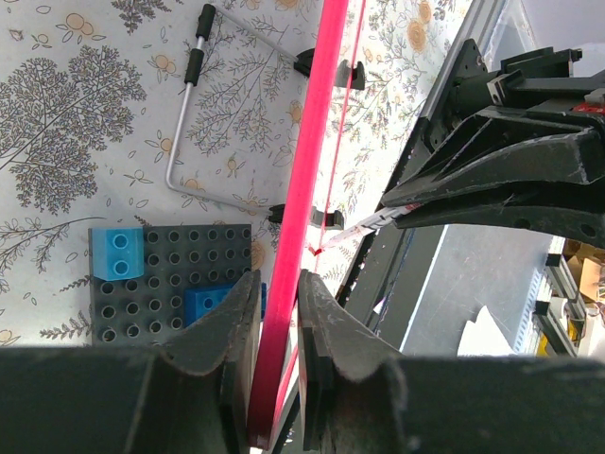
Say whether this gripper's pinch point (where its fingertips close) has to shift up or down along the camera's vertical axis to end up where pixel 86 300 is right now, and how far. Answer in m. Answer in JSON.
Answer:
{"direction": "down", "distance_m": 0.029}

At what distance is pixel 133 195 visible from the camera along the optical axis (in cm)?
28.6

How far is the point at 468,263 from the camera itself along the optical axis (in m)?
0.62

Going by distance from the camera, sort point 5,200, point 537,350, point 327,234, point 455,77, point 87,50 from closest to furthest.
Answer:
point 5,200 → point 87,50 → point 327,234 → point 455,77 → point 537,350

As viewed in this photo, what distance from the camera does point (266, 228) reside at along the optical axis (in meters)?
0.36

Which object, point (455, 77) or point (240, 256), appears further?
point (455, 77)

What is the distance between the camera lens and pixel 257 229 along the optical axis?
357mm

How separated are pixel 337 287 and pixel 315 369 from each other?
37.0 cm

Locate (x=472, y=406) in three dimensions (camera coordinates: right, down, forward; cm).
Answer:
(1.3, 1.4, 3.1)

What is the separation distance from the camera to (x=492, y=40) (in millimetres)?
665

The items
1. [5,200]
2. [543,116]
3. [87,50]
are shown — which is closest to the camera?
[543,116]

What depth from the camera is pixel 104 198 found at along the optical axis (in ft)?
0.89

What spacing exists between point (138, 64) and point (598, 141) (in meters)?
0.28

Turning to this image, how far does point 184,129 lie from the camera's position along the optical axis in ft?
1.02

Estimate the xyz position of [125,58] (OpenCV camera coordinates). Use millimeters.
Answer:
(-124, -118, 279)

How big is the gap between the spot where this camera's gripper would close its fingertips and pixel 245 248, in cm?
19.0

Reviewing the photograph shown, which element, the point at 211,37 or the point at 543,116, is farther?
the point at 211,37

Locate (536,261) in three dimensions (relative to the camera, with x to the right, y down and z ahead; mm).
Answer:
(465, 69, 819)

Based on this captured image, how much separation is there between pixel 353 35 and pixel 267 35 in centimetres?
12.0

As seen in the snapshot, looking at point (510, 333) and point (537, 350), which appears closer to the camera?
point (510, 333)

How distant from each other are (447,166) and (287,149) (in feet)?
0.57

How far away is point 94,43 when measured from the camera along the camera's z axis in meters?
0.27

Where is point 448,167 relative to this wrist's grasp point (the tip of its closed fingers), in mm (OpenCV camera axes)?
(93, -55, 93)

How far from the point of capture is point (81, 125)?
262 millimetres

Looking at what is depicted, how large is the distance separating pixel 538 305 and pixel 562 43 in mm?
502

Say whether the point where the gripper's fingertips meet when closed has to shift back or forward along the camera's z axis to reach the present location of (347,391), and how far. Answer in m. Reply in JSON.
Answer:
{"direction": "back", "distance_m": 0.106}
